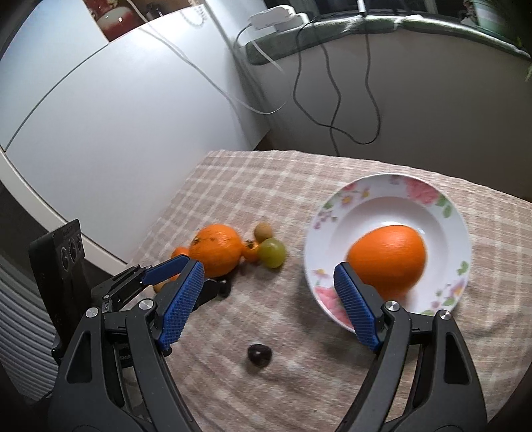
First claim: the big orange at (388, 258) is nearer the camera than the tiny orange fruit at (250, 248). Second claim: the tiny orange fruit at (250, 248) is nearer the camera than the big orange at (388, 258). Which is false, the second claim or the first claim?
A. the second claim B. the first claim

A.

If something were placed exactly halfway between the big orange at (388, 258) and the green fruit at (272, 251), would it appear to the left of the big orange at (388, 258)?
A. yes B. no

A.

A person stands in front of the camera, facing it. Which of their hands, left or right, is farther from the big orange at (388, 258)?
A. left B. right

B.

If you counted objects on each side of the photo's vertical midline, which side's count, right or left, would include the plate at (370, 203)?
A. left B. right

B.

